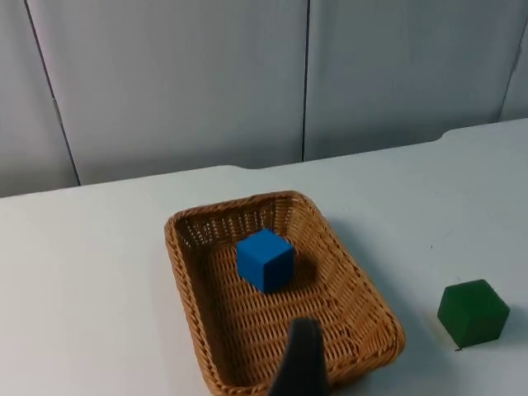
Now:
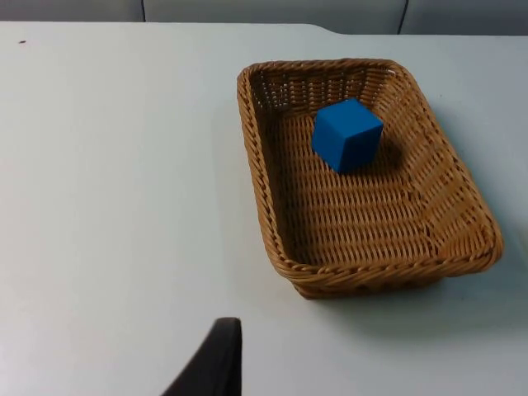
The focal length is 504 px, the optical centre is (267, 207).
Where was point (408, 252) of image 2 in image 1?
[334, 354]
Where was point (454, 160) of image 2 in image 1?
[355, 268]
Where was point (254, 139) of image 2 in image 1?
[184, 279]
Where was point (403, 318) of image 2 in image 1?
out of view
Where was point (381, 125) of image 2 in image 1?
[292, 248]
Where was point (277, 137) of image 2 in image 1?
[207, 270]
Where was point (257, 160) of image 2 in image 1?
[189, 298]
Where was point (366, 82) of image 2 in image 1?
[276, 210]
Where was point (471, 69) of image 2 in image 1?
[364, 183]
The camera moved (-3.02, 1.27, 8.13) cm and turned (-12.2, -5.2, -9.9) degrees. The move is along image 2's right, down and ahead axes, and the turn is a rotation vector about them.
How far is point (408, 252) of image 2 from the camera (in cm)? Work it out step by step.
In image 1: (334, 354)
Lens distortion: small
Corrected for the turn = (334, 354) rotated by (12.2, 5.2, 9.9) degrees = (361, 257)
Parallax in x = 361 - 408 = -47 px
Pixels from centre = 361 - 267 = 94 px
Depth = (focal length * move right - pixels from centre * move ahead) / parallax = (504 * (-3.02) - 94 * 8.13) / (-47) = (-1522.08 - 764.22) / (-47) = -2286.3 / (-47) = 48.6 cm
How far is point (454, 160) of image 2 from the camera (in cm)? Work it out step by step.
In image 1: (355, 268)
Lens distortion: small
Corrected for the turn = (355, 268) rotated by (12.2, 5.2, 9.9) degrees = (400, 179)
Parallax in x = 400 - 454 = -54 px
Pixels from centre = 400 - 267 = 133 px
Depth = (focal length * move right - pixels from centre * move ahead) / parallax = (504 * (-3.02) - 133 * 8.13) / (-54) = (-1522.08 - 1081.29) / (-54) = -2603.37 / (-54) = 48.2 cm
